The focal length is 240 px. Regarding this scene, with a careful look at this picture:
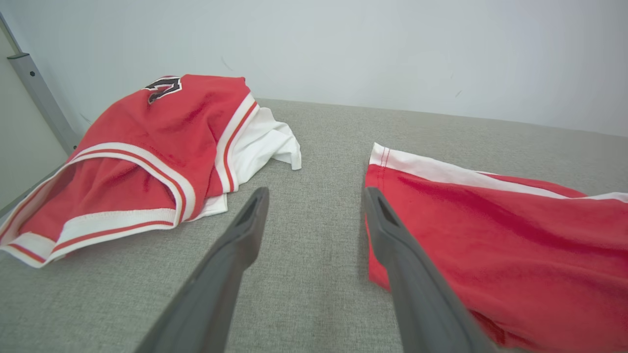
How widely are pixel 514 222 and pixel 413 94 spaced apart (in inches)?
18.09

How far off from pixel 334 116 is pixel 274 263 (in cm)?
25.1

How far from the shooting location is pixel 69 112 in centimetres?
66.3

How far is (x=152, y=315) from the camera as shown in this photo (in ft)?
0.491

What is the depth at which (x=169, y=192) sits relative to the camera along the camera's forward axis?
0.644ft

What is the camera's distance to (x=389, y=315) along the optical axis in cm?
15.6

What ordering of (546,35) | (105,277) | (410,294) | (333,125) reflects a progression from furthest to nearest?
1. (546,35)
2. (333,125)
3. (105,277)
4. (410,294)

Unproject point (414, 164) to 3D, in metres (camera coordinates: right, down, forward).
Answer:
(0.099, -0.005, 0.232)

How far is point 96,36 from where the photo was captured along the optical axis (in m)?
0.541

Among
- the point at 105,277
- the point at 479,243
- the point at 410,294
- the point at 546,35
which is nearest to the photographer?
the point at 410,294

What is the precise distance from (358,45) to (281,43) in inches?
6.71

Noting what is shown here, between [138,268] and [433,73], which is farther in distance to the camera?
[433,73]

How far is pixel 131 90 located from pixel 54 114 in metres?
0.252

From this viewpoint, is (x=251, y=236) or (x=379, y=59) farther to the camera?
(x=379, y=59)

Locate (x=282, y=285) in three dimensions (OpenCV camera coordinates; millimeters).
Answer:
(-20, 81, 167)

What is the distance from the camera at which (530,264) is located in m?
0.164

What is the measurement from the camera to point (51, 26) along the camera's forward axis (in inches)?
20.89

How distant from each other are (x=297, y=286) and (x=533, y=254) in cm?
18.3

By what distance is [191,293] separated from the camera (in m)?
0.061

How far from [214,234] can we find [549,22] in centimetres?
73.9

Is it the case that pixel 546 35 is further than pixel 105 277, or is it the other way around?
pixel 546 35

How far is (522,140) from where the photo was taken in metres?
0.348

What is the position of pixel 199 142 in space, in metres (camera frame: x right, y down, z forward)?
(-0.103, -0.025, 0.222)
